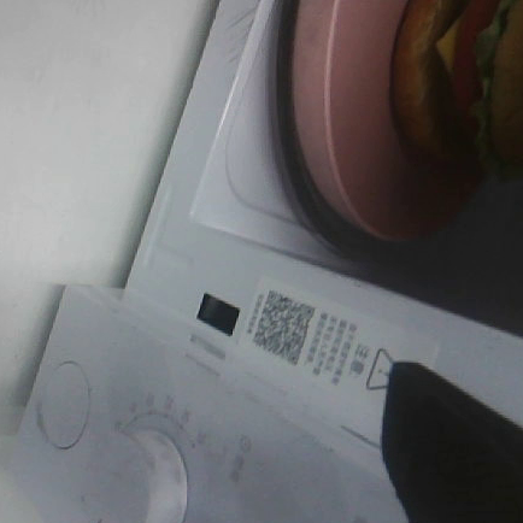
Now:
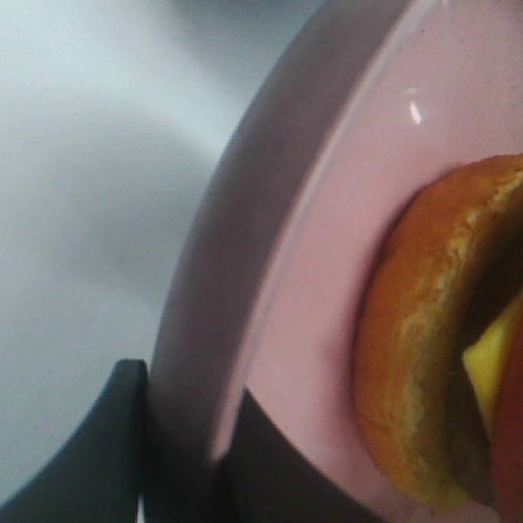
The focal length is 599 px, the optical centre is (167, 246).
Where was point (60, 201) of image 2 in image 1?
out of view
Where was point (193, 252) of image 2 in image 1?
moved
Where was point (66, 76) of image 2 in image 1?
out of view
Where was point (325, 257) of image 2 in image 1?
out of view
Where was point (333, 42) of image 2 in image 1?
moved
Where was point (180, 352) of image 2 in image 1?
moved
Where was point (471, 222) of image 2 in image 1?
out of view
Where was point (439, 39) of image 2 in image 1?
out of view
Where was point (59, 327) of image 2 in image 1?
out of view
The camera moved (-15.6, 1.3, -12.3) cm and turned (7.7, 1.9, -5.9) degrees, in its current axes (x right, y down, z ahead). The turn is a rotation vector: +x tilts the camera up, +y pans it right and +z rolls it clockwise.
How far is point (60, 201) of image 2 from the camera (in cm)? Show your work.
Same point in image 1: out of view, so can't triangulate
Depth by eye ≈ 28.6 cm
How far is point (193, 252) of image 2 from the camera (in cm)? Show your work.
Same point in image 1: it moved, so can't triangulate
Depth by eye ≈ 8.7 cm
